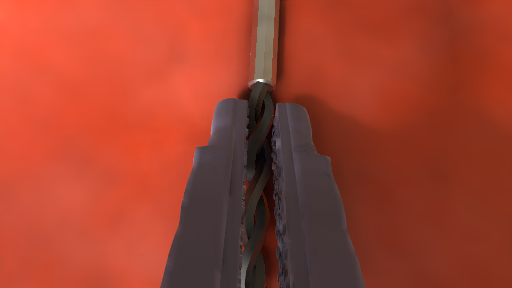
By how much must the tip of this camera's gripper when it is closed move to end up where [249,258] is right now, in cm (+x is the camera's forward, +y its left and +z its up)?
(-1.9, 0.4, -4.6)

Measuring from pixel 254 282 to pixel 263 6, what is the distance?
0.106 m

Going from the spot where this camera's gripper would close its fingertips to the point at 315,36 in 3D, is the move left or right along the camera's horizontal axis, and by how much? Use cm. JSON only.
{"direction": "right", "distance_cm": 2.3}

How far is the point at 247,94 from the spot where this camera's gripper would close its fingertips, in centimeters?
1.8

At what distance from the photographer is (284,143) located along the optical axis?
136 millimetres

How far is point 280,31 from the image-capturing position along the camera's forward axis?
0.629ft

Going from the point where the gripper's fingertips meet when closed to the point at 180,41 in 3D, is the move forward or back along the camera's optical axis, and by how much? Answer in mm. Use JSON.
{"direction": "forward", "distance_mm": 19}

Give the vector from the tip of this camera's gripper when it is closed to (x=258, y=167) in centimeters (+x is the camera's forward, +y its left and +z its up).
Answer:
(-0.6, 0.1, -1.7)

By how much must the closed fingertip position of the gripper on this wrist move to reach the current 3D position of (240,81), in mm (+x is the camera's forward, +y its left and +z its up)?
(15, 8, 17)

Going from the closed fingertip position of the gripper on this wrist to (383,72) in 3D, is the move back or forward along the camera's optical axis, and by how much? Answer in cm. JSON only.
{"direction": "forward", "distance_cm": 2.0}

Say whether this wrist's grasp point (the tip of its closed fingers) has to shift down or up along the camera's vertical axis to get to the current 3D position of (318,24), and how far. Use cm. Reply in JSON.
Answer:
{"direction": "up", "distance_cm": 4.3}

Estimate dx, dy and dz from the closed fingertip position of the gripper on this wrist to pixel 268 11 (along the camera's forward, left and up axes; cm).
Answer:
(1.4, -0.3, 4.4)

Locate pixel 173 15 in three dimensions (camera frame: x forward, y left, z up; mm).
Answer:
(191, 35, 54)

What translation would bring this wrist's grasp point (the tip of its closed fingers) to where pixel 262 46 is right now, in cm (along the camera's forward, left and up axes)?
(0.8, -0.1, 2.9)

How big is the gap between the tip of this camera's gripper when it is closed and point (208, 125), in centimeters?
2.1

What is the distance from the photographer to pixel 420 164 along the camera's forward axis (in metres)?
0.175

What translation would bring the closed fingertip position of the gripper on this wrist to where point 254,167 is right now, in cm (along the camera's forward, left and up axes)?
(-0.5, 0.2, -1.7)

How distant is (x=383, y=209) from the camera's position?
16.8 cm
